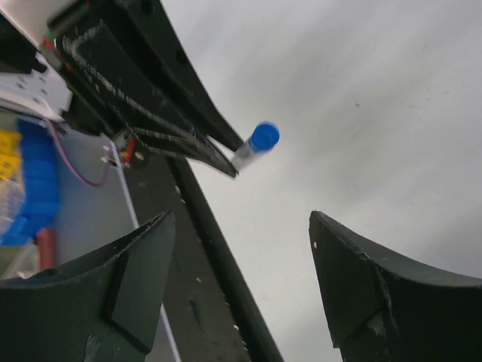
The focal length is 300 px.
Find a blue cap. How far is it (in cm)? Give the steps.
Pixel: (265, 137)
Edges: (258, 151), (272, 123)
Apparent size = sqrt((272 - 258)^2 + (151 - 123)^2) = 31 px
Real size: about 1.5 cm
Distance = focal length * real size / apparent size = 300 * 1.5 / 31 = 14.5 cm
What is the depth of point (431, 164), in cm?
28.3
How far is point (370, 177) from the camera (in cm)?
31.6
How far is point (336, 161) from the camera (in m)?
0.343
